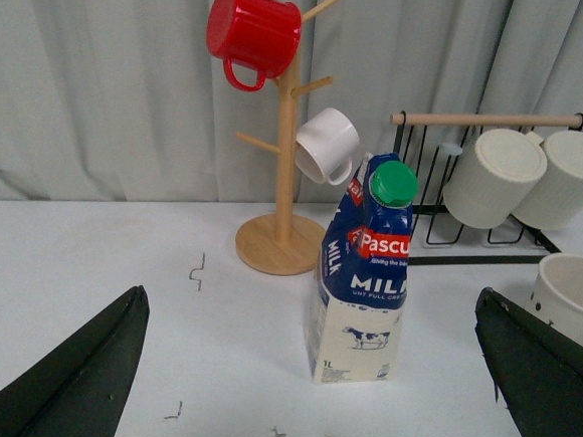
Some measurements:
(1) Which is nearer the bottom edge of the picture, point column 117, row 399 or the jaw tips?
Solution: Point column 117, row 399 is closer to the bottom edge than the jaw tips.
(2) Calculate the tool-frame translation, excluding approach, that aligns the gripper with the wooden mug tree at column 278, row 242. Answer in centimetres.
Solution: You'd move 0.5 centimetres right and 23.5 centimetres down.
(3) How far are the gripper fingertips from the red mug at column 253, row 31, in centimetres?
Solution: 31.1 centimetres.
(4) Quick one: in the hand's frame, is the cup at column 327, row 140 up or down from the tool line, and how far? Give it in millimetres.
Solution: Move the gripper 97 millimetres down.
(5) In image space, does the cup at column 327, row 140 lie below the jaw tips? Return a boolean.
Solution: False.
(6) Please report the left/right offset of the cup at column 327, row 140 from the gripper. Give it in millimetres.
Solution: My estimate is 60 millimetres right.
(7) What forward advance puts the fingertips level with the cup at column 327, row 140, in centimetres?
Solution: The cup at column 327, row 140 is 36.3 centimetres ahead.
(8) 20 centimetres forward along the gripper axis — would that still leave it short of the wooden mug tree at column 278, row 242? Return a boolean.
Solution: true
